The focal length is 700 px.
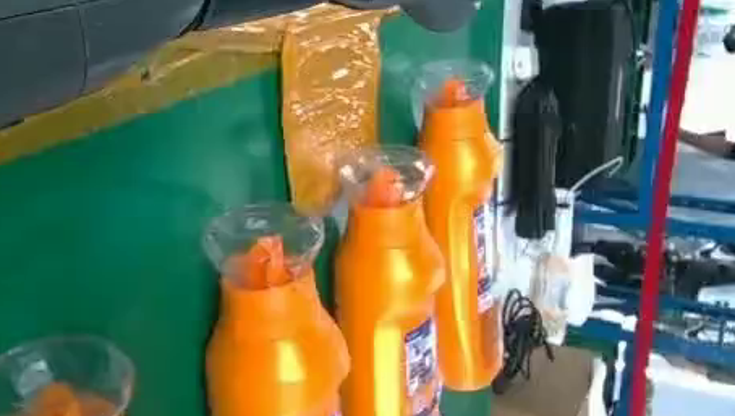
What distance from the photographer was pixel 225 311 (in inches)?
14.02

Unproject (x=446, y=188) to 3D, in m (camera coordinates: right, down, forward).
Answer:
(0.063, -0.017, 0.580)

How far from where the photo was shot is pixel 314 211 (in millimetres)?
453

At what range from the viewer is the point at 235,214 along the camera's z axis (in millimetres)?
365

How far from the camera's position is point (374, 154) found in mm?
469

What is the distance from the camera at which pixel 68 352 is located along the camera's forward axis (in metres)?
0.266

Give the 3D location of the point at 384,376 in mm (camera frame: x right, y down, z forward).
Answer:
(10, 113, 479)

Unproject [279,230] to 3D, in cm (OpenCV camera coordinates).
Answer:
(-4.6, 1.2, 36.0)

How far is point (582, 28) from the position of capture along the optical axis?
3.023ft

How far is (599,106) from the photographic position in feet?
3.065

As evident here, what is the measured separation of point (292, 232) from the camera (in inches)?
14.31

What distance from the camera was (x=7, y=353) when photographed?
25.2cm
